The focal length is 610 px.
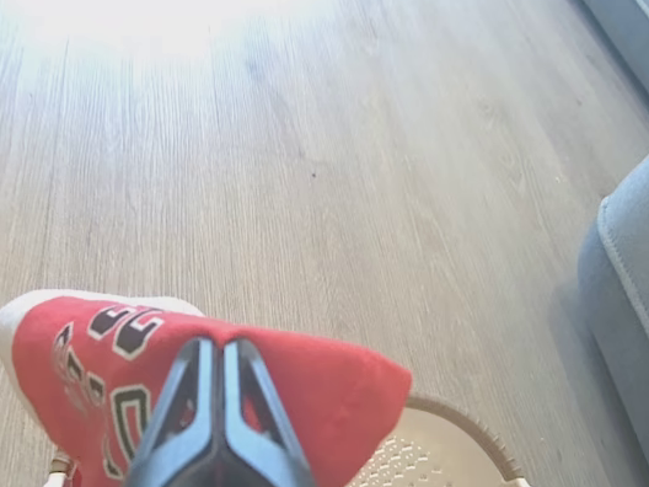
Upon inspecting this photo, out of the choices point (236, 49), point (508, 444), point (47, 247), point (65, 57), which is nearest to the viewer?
point (47, 247)

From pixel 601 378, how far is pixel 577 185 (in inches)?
13.21

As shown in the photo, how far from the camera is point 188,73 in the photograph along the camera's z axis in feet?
2.507

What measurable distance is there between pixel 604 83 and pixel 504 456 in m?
0.992

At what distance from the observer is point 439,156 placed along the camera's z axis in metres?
0.856

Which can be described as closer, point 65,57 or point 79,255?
point 79,255

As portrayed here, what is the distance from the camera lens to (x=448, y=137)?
0.894 meters

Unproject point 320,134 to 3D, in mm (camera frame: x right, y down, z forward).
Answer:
(-9, -139, 789)

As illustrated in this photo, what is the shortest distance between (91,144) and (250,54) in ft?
0.973

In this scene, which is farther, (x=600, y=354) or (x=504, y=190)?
(x=504, y=190)

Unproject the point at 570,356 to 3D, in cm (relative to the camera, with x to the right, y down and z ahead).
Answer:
(27.5, 12.8, 71.4)

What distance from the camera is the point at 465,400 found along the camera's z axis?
2.011 feet

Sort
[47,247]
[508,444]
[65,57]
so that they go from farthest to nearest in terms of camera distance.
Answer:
[65,57]
[508,444]
[47,247]

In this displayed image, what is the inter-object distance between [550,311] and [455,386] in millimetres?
193

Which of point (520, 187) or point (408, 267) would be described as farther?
point (520, 187)

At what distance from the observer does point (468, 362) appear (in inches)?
25.46

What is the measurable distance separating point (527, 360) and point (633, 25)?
82.8cm

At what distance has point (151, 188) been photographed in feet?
2.045

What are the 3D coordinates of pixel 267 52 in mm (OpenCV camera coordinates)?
(-83, -268, 856)

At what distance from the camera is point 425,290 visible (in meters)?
0.686

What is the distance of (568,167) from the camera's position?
3.160 ft

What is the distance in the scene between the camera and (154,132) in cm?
67.8

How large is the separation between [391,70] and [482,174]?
21.7 cm
